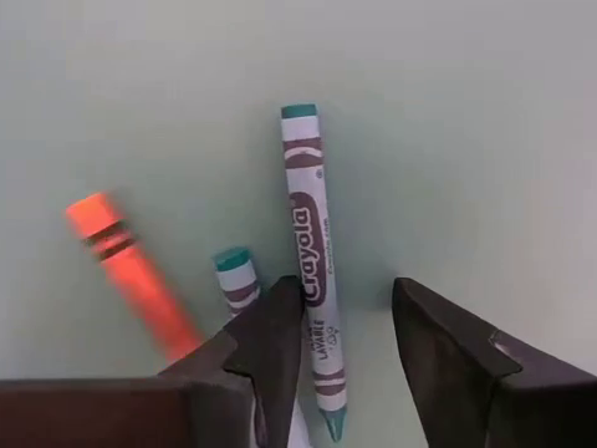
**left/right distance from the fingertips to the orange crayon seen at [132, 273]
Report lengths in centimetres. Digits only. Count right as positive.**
-5.5

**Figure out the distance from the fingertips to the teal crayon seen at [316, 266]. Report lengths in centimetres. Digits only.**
2.1

